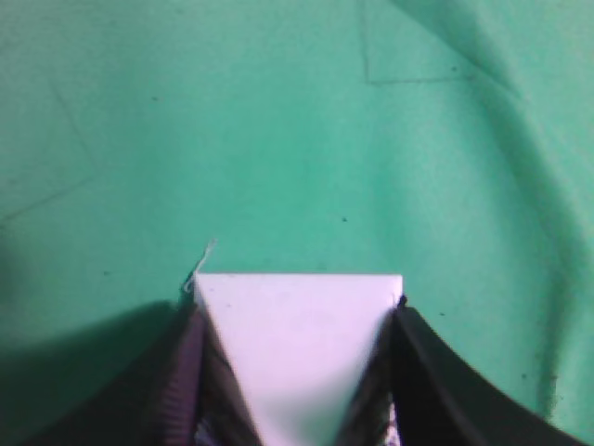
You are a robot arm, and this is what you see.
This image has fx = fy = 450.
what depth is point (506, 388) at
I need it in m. Maybe 0.138 m.
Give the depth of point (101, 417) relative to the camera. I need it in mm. Roughly 70 mm from the viewpoint.
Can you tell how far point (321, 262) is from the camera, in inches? Its depth is about 5.2 in.
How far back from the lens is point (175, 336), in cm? Roughly 9.7 cm.
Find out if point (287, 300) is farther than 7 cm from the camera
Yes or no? Yes
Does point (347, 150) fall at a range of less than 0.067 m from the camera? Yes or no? No
